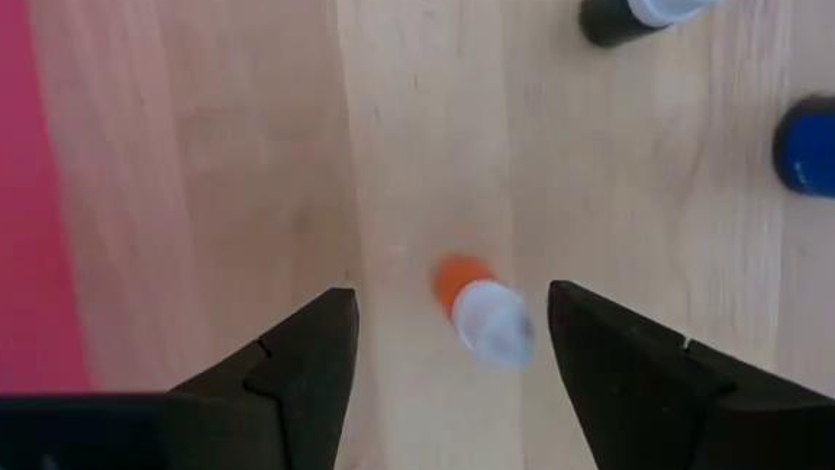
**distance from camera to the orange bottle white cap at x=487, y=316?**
It's roughly 11.1 cm from the lens.

